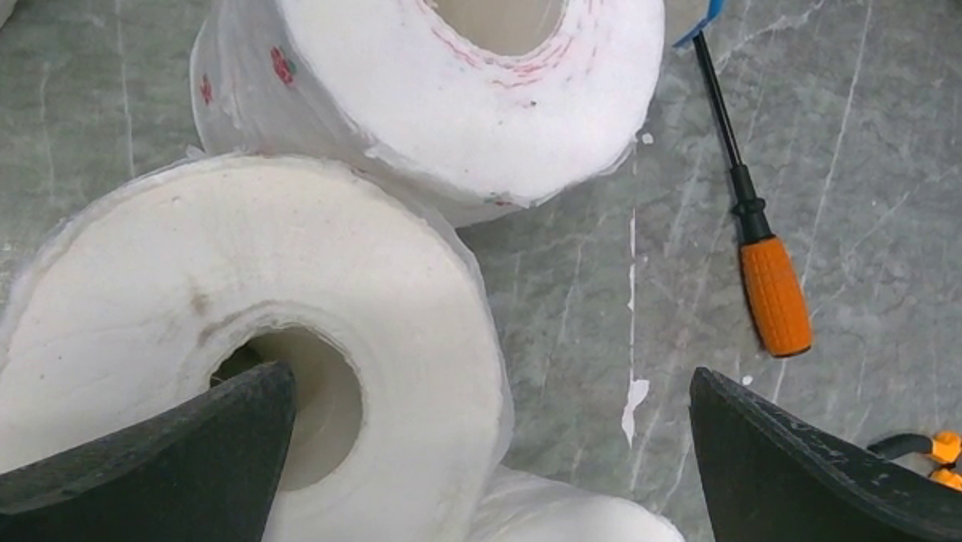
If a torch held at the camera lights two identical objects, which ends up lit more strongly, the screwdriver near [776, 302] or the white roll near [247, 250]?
the white roll

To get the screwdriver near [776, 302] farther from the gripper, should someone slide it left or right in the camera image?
right

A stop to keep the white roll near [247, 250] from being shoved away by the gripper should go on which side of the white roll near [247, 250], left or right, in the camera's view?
left

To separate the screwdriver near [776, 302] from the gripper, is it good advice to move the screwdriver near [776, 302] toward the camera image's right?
yes

